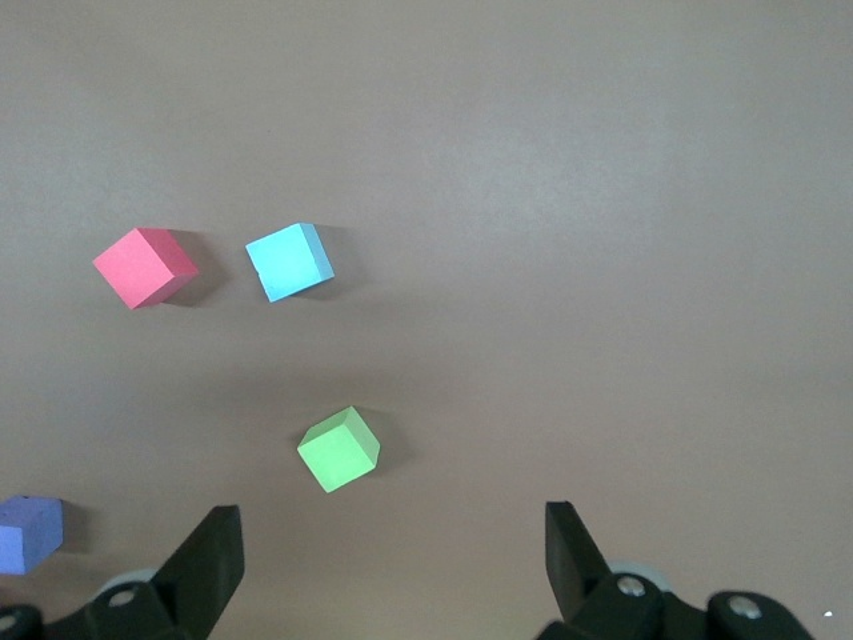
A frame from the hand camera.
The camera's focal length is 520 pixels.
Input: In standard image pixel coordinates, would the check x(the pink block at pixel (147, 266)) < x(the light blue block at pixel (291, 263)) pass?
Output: yes
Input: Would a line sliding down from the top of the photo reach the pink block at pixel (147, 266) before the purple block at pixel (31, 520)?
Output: yes
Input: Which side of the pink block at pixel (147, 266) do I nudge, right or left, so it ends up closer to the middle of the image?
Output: left
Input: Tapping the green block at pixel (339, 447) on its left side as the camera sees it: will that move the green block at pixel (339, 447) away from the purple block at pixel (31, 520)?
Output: yes
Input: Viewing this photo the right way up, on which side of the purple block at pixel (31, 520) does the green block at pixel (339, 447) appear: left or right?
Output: right
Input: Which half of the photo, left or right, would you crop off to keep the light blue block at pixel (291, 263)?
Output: right
